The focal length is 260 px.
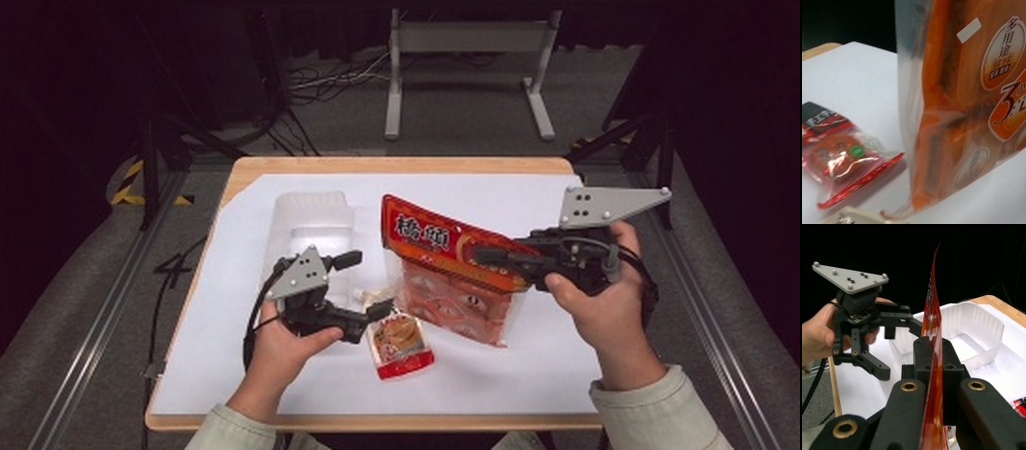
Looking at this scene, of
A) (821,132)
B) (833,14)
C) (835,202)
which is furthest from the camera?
(833,14)

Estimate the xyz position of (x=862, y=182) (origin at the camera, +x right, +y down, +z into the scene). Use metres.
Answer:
(-0.054, 0.074, 0.266)

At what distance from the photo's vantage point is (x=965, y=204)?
27.2 cm

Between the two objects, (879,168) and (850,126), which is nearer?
(879,168)

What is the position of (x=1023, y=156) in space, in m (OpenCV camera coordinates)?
(0.145, 0.059, 0.349)

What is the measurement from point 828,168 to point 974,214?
157 millimetres

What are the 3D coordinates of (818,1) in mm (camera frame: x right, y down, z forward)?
(-509, -584, 1322)

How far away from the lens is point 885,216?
0.244 metres

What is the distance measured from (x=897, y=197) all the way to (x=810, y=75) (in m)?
0.311

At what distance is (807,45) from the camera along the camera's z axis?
4.786 feet

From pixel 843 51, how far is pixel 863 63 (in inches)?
3.11

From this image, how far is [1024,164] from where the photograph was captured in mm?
335

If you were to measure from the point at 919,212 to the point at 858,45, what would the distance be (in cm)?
47.8

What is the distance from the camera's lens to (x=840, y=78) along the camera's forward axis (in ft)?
1.552

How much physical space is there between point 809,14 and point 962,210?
1.408 meters

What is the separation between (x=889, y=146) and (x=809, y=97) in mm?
172

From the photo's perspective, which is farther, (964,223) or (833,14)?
(833,14)

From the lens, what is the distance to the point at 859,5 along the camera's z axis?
122.4 cm

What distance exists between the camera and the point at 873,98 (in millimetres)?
427

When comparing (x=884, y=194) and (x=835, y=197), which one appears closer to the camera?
(x=835, y=197)

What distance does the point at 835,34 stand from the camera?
1407mm

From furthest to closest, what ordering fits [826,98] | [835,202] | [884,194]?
1. [826,98]
2. [884,194]
3. [835,202]

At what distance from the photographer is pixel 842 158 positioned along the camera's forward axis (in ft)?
0.899
